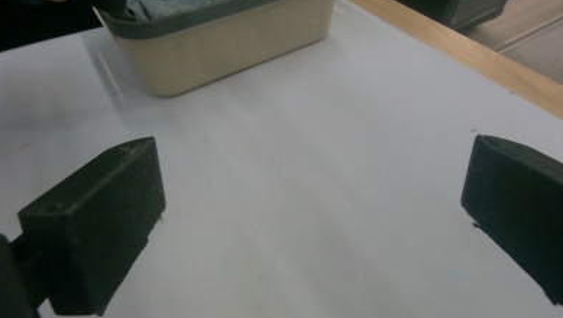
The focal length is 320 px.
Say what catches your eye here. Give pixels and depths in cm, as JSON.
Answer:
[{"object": "basin", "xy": [223, 46], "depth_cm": 33.1}]

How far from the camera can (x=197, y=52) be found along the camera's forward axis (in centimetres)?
31.8

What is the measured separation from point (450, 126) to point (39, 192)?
15.13 inches

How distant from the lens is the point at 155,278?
8.79 inches

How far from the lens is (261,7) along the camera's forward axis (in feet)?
1.06

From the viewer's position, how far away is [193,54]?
31.6cm

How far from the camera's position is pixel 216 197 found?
26.5 cm

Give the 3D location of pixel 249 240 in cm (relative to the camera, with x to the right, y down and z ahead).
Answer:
(-2.4, 6.2, 24.0)

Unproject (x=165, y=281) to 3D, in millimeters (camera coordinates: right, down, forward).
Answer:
(-81, 85, 222)

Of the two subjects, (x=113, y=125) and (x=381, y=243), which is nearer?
(x=381, y=243)

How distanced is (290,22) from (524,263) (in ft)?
1.12

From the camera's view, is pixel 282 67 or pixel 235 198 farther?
pixel 282 67

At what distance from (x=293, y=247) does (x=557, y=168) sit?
0.616 feet

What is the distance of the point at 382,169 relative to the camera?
0.28m

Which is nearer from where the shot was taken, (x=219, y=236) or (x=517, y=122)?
(x=219, y=236)

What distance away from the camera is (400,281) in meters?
0.22

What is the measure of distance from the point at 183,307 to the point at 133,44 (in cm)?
22.5

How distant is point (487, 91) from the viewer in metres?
0.35
